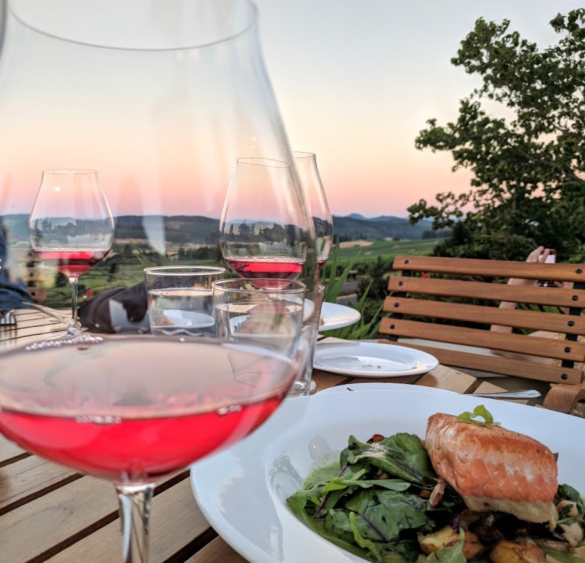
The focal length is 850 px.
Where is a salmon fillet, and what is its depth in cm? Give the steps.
Location: (494, 467)
Edges: (427, 430), (556, 510)
Span in pixels = sqrt((556 - 427)^2 + (510 - 430)^2) = 152 px
Actual span: about 9.2 cm
Depth = focal length * actual span / span in pixels = 850 * 9.2 / 152 = 51.4 cm
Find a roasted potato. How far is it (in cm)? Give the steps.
Location: (449, 541)
Edges: (418, 539), (483, 546)
Span in pixels = sqrt((483 - 418)^2 + (546 - 539)^2) = 65 px
Actual span: about 3.8 cm
Depth = focal length * actual span / span in pixels = 850 * 3.8 / 65 = 49.7 cm
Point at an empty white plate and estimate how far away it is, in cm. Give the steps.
Location: (372, 359)
Edges: (314, 357), (437, 363)
Span in pixels = sqrt((437 - 314)^2 + (363 - 357)^2) = 123 px
Actual span: about 13.6 cm
Depth = focal length * actual span / span in pixels = 850 * 13.6 / 123 = 94.0 cm
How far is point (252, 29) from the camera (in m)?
0.395
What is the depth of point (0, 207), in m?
0.369
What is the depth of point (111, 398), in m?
0.368
